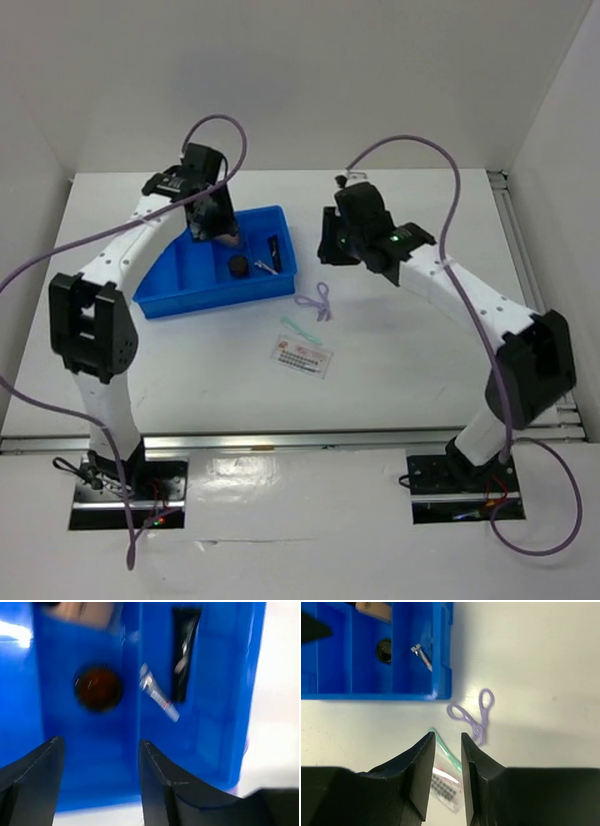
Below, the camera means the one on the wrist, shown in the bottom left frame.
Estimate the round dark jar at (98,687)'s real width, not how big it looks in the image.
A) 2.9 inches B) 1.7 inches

B) 1.7 inches

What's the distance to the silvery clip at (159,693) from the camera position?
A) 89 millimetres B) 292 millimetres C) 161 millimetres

B) 292 millimetres

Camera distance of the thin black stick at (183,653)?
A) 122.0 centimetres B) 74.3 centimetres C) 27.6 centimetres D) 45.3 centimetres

C) 27.6 centimetres

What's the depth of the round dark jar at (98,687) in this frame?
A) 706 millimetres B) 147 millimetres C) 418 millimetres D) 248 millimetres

D) 248 millimetres

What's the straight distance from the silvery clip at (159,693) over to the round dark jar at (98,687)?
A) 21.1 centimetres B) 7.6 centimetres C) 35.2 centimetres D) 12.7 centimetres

B) 7.6 centimetres

